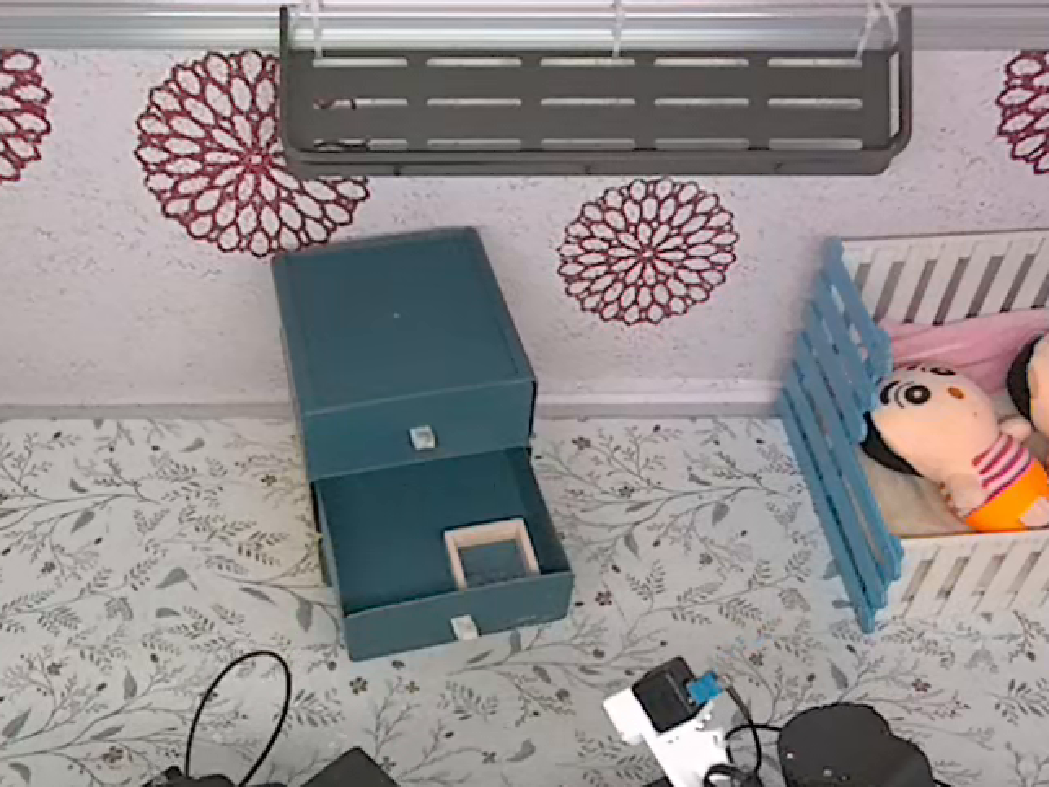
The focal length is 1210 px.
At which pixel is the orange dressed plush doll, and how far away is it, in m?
(987, 471), 1.043 m
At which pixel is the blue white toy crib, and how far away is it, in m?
(1005, 419), 1.089 m
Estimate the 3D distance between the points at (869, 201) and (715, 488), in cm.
29.8
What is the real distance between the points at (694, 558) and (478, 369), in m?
0.310
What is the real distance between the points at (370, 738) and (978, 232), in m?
0.728
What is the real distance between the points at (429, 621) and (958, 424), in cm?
49.5
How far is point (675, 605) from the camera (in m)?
1.097
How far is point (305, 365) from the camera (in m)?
0.967
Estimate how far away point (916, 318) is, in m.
1.162
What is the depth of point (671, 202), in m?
1.116
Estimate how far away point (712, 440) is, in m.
1.228
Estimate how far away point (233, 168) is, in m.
1.075
